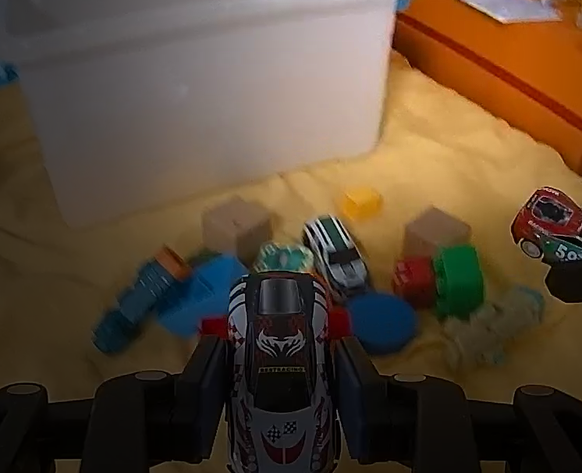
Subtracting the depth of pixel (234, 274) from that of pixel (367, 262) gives 0.057 meters.
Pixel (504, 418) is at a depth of 0.092 meters.
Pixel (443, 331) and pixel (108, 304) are 0.181 meters apart.
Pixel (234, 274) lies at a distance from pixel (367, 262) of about 0.094 meters.
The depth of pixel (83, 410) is 0.094 meters.
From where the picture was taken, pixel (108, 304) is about 0.310 meters away.
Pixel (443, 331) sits 0.294 meters from the camera.
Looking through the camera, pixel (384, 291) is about 0.329 meters away.
